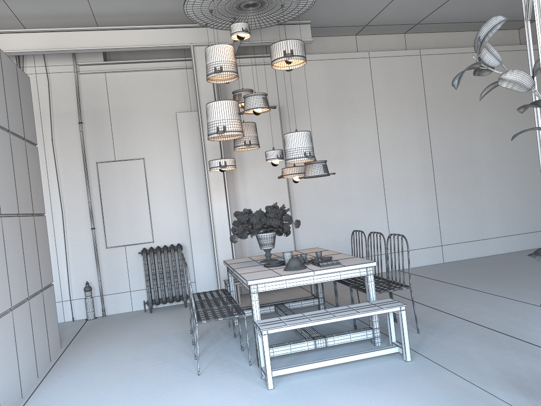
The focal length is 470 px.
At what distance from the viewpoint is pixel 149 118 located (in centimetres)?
739

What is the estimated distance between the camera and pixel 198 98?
22.8 ft

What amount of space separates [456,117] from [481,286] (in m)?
3.57

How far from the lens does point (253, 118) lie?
298 inches

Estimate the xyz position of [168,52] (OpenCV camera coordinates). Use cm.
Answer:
(-173, -254, 792)

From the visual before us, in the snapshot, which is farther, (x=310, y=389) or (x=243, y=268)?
(x=243, y=268)

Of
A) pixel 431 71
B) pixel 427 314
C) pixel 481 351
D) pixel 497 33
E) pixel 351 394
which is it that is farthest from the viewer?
pixel 497 33

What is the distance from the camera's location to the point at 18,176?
4689mm

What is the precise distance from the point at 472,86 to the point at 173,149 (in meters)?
5.56

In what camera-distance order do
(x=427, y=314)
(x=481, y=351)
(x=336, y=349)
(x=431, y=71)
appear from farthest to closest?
(x=431, y=71) → (x=427, y=314) → (x=336, y=349) → (x=481, y=351)

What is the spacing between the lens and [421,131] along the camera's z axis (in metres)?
8.40

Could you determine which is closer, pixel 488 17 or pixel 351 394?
pixel 351 394

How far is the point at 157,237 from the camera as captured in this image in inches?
291

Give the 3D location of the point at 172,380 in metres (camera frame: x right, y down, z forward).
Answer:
(-0.86, 1.56, 4.10)

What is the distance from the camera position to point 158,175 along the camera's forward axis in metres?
7.41

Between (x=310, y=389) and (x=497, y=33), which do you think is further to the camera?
(x=497, y=33)

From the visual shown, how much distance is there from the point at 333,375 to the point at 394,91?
19.3 feet

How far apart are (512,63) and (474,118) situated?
1365mm

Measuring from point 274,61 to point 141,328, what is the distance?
3.76 metres

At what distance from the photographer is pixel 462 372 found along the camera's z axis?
141 inches

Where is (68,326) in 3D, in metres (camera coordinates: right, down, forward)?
(-2.90, 1.77, 6.74)

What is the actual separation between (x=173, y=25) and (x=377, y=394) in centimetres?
569

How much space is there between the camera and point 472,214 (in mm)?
8595
